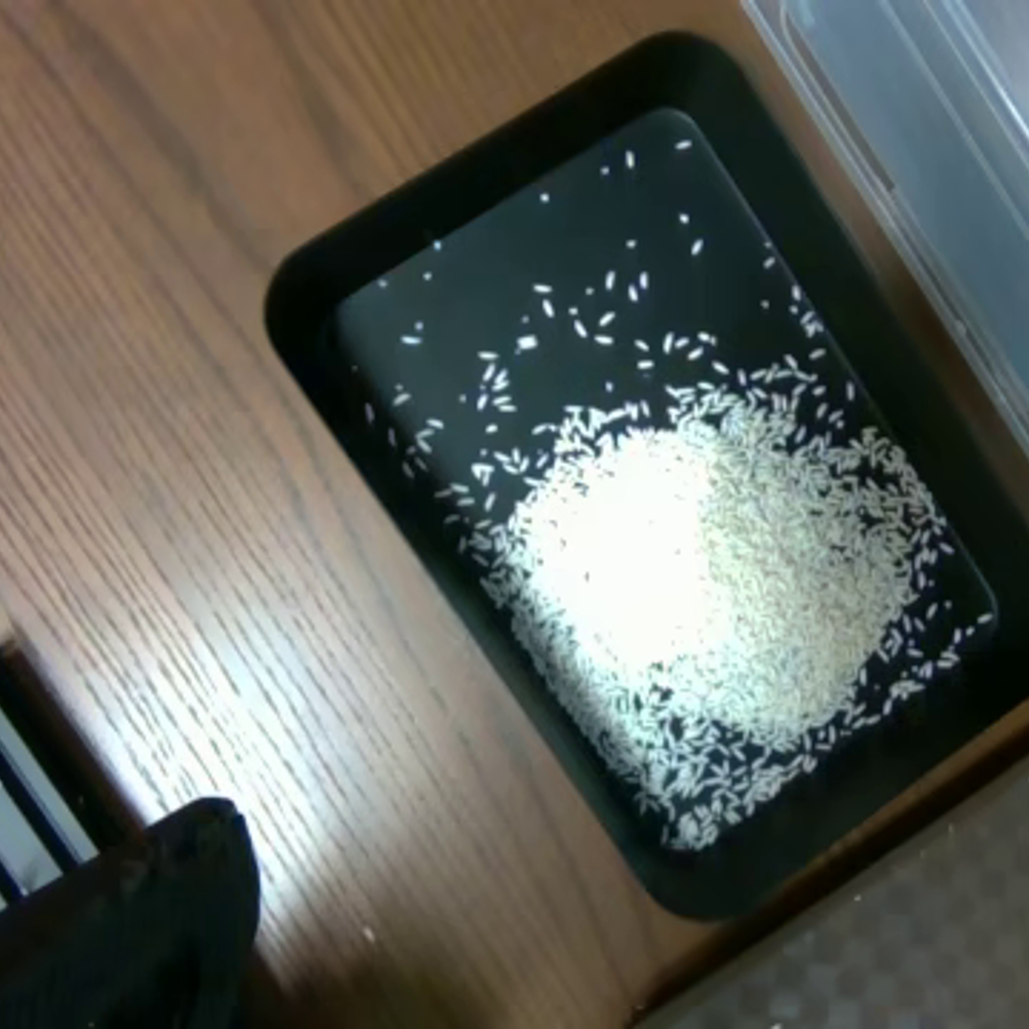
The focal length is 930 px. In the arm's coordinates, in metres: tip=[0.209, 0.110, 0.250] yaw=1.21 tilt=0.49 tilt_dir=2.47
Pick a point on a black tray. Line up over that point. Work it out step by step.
Black tray: pixel (667, 87)
Where the gripper would land: (538, 613)
Gap right in the picture ≈ 0.046 m
Gap up in the picture ≈ 0.199 m
Picture right, in the arm's axes = (cos(yaw), sin(yaw)) = (cos(1.21), sin(1.21)) = (0.353, 0.936)
Picture up, in the arm's axes = (-sin(yaw), cos(yaw)) = (-0.936, 0.353)
Move = gap right * picture right + gap up * picture up = 0.046 * (0.353, 0.936) + 0.199 * (-0.936, 0.353) = (-0.170, 0.113) m
Target = tip + move = (0.209, 0.110) + (-0.170, 0.113) = (0.039, 0.223) m
Distance to move = sqrt((-0.170)^2 + 0.113^2) = 0.204 m
Lined up before the move (within 0.02 m)? 0.204 >= 0.02, so no
